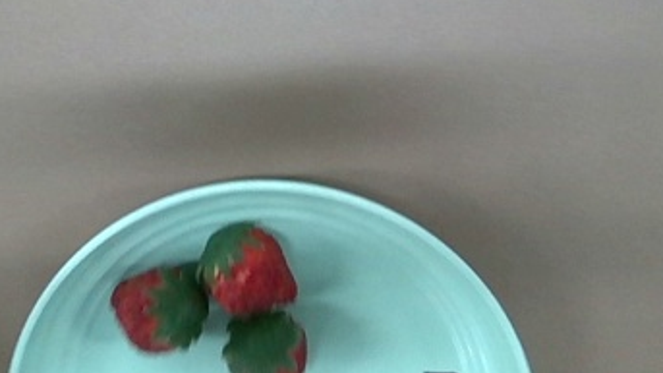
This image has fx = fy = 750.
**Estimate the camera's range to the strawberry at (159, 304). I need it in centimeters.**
About 26.5 cm.

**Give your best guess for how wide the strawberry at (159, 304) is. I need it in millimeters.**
About 31 mm.

